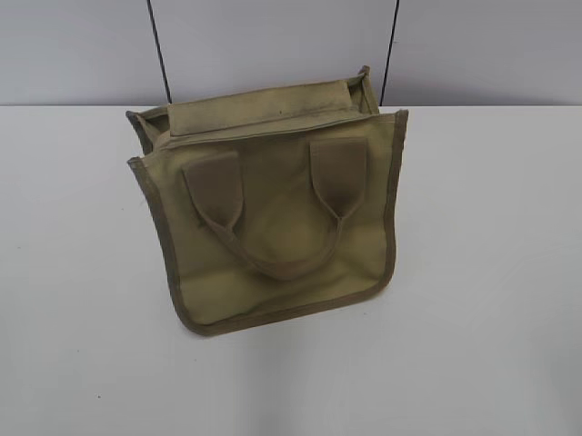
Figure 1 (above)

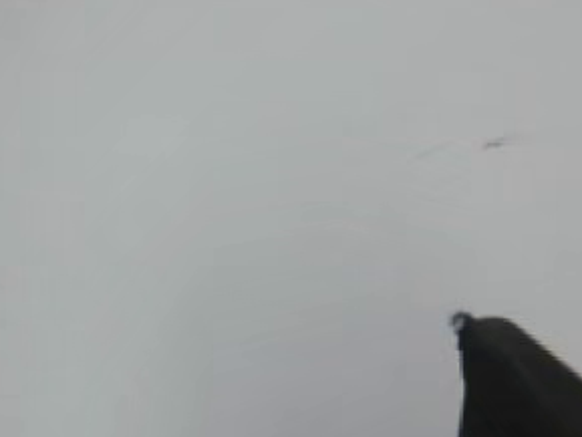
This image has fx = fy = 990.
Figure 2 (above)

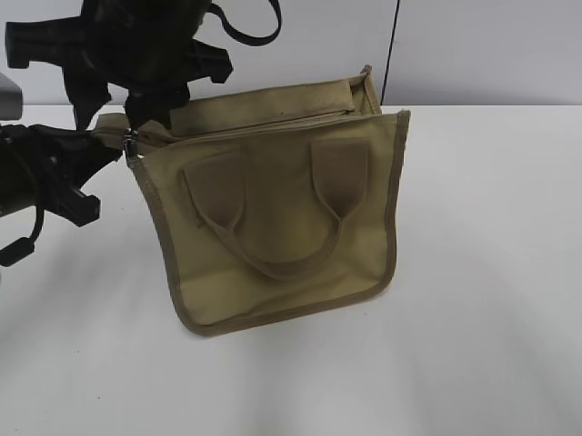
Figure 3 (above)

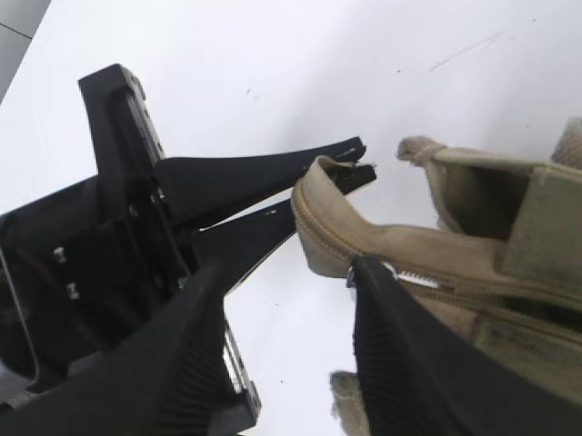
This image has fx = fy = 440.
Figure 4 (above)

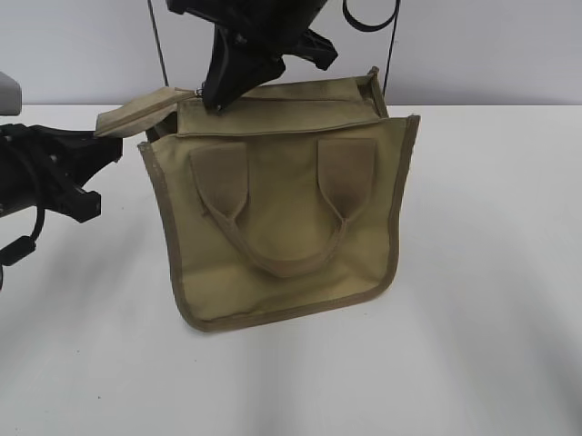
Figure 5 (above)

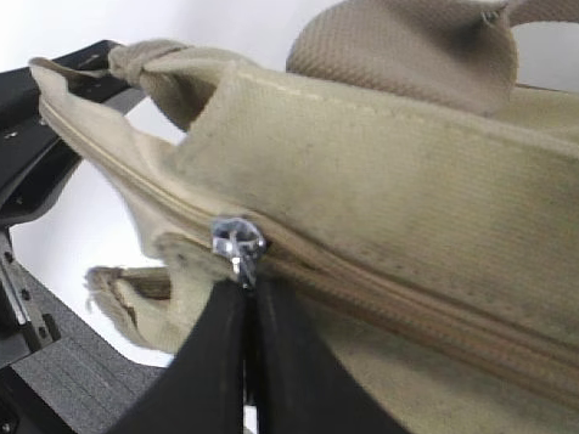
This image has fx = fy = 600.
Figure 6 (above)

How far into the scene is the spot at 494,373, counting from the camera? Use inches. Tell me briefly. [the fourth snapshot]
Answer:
About 2.7 inches.
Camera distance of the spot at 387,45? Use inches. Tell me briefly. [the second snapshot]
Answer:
16.7 inches.
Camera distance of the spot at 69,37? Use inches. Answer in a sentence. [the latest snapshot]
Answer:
The spot at 69,37 sits about 17.3 inches away.
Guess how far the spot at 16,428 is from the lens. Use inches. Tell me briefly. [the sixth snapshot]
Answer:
Estimated at 17.1 inches.
